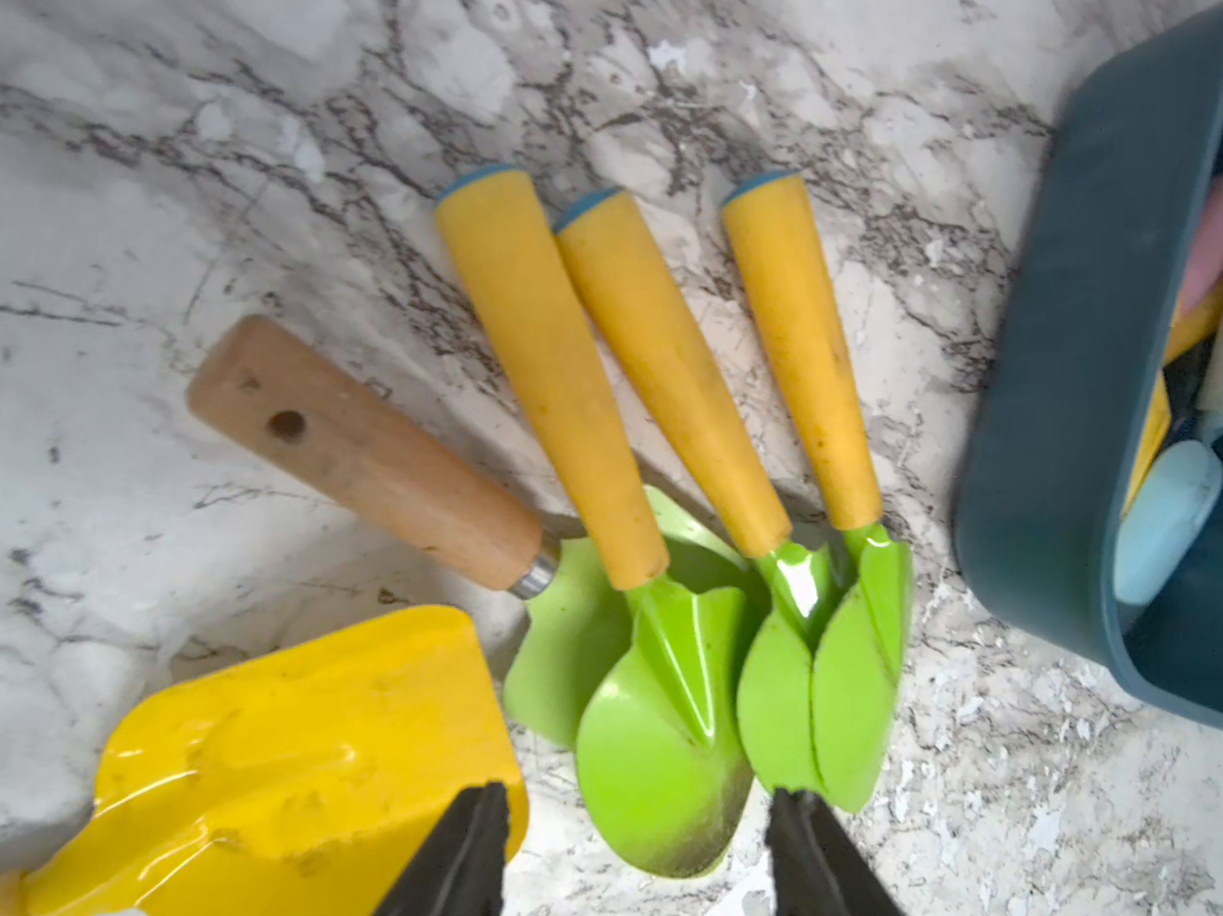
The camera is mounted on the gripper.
(1) What's the depth of the brown wooden handle in this frame in m? Just the number.
Solution: 0.135
(2) Depth estimate for the square yellow plastic shovel, please. In m, please. Just the number.
Solution: 0.154
(3) What is the longest measurement of the brown wooden handle in m? Just the number.
Solution: 0.080
(4) How far do you reckon the brown wooden handle near (361, 452) is from the square yellow plastic shovel near (301, 767) in m? Just the number.
Solution: 0.075
